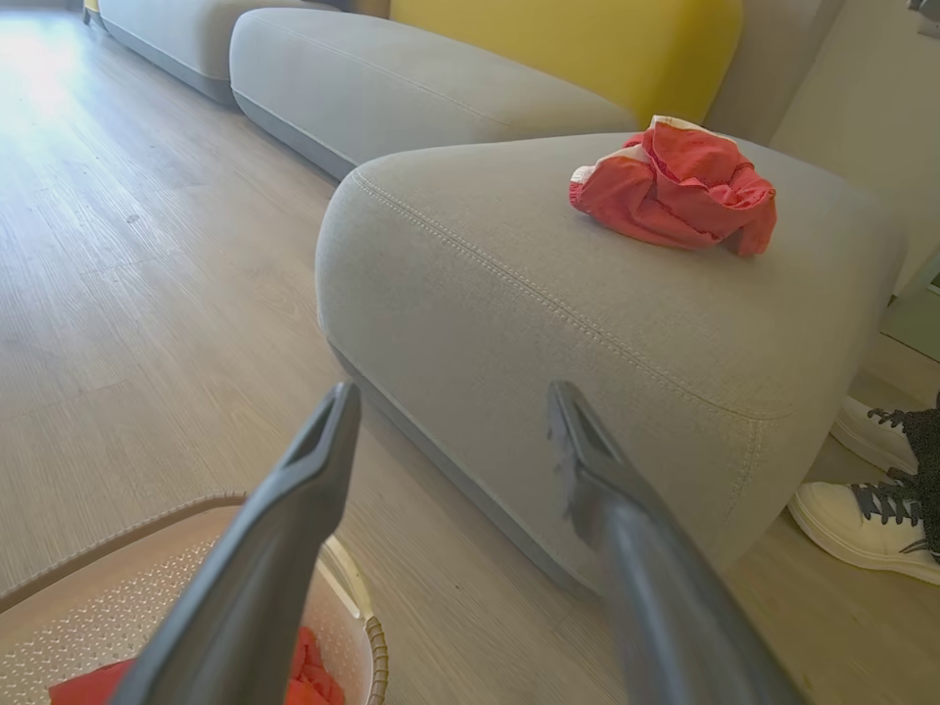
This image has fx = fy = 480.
### distance camera the clothing @ 678,192
43.0 cm.

### Does the clothing @ 678,192 measure less than 10 cm from side to side?
No.

### I'd like to know the distance between the basket @ 72,623 and the grey seat cushion @ 381,89.
104.7 cm.

